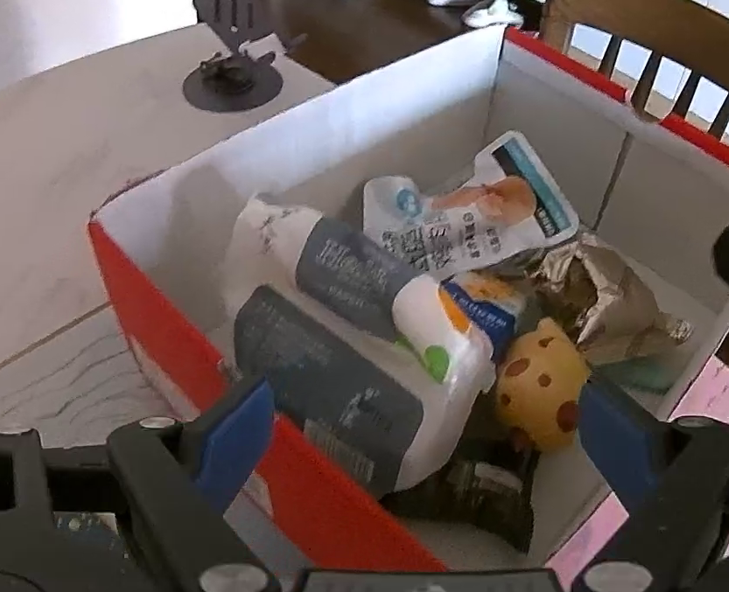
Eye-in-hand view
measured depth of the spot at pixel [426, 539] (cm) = 27.1
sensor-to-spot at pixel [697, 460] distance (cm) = 8.3
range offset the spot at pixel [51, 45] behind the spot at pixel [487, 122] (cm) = 67.1
